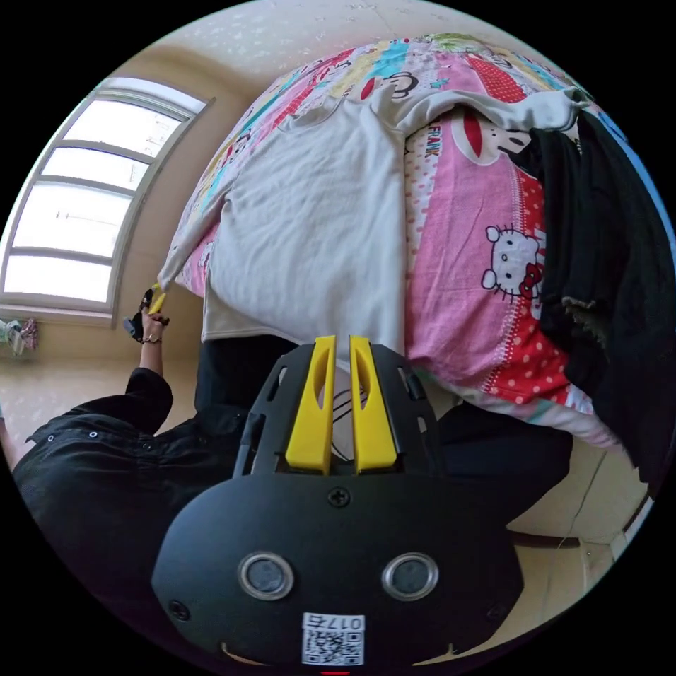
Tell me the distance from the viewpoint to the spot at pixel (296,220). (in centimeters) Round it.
28 centimeters
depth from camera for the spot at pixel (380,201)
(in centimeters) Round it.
22 centimeters
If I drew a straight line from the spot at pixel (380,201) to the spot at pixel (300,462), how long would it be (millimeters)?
288 millimeters
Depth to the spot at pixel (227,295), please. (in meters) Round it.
0.38 meters
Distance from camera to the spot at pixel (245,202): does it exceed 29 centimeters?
yes
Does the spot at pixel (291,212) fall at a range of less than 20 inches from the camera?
yes
